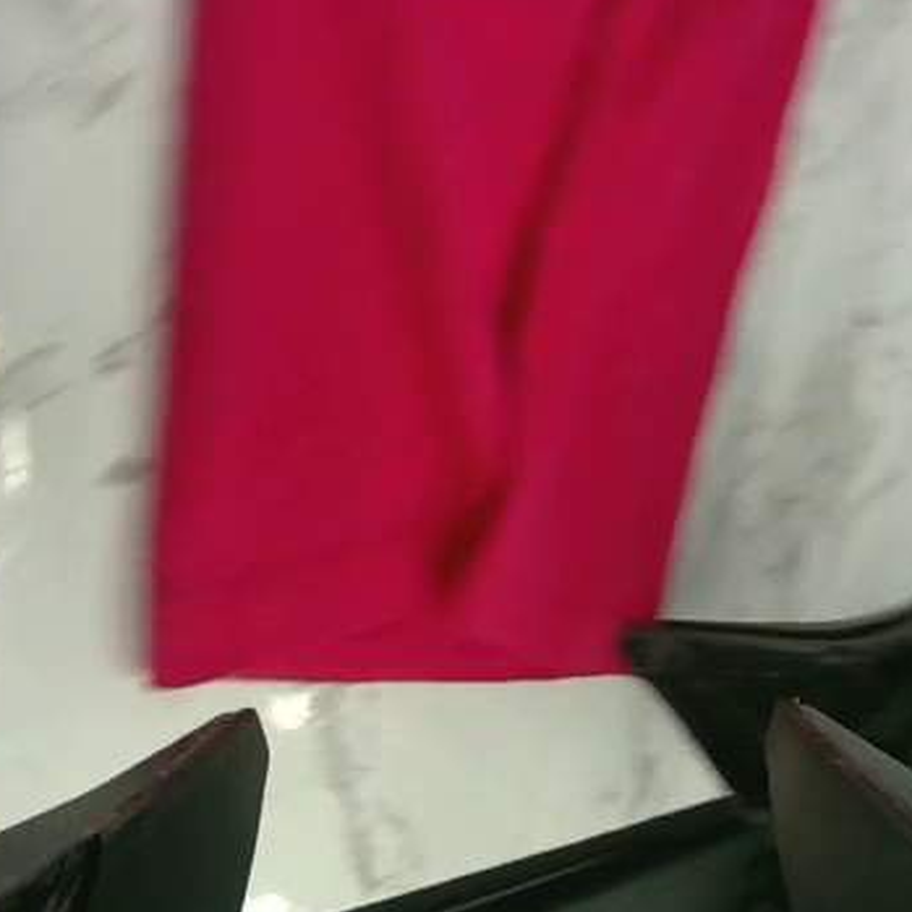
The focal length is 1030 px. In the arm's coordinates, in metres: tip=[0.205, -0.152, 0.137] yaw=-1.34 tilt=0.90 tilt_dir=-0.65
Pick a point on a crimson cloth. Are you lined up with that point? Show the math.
Crimson cloth: at (474, 192)
Where the gripper would land, going straight down: (118, 546)
Gap right in the image: about 0.105 m
Gap up in the image: about 0.078 m
Image right, in the arm's axes = (cos(yaw), sin(yaw)) = (cos(-1.34), sin(-1.34)) = (0.229, -0.973)
Image up, in the arm's axes = (-sin(yaw), cos(yaw)) = (0.973, 0.229)
Move = gap right * image right + gap up * image up = 0.105 * (0.229, -0.973) + 0.078 * (0.973, 0.229) = (0.100, -0.084) m
Goal = tip + move = (0.205, -0.152) + (0.100, -0.084) = (0.305, -0.236) m
Length of the move = sqrt(0.100^2 + (-0.084)^2) = 0.131 m
Lined up (within 0.02 m)? 0.131 >= 0.02, so no
